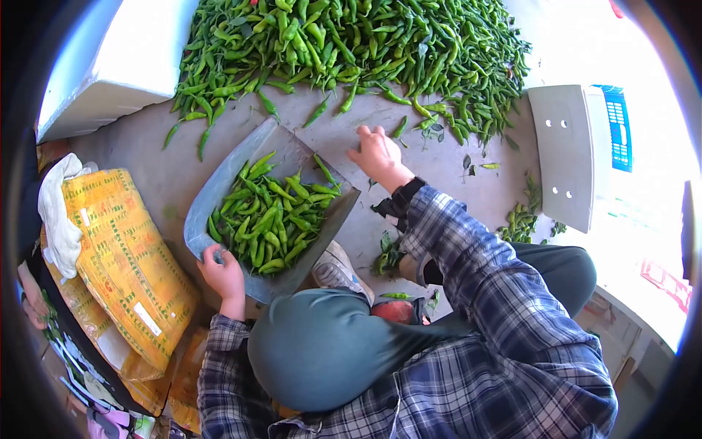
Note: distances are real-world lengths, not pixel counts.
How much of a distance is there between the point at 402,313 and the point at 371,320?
1.250ft

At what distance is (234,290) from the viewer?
35.3cm

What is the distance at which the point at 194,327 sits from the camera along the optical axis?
0.504 metres

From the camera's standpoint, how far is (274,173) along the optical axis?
1.510 ft

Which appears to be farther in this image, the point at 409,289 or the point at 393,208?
the point at 409,289

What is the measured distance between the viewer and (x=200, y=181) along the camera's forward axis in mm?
435

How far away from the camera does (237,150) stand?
1.229ft

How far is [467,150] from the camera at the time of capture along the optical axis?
0.545 m

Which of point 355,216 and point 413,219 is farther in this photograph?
point 355,216

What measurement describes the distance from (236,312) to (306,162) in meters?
0.340

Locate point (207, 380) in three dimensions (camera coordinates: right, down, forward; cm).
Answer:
(-23.4, 23.9, 23.4)

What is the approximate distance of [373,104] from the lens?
0.461 meters

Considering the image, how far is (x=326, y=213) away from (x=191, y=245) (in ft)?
1.049

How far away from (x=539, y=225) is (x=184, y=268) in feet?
4.229

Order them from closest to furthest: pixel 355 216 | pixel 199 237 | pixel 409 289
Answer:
pixel 199 237 → pixel 355 216 → pixel 409 289

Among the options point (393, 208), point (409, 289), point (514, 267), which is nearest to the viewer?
point (514, 267)

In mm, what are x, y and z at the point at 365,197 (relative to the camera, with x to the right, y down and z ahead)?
(23, -75, 530)

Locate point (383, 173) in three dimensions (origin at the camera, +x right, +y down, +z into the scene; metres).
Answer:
(0.046, -0.091, 0.361)

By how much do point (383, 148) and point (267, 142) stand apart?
0.835 ft

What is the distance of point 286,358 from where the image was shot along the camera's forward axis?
14.8 cm

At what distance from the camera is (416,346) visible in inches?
11.18

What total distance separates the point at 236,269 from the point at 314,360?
0.295 meters

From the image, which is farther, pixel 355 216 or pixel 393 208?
pixel 355 216
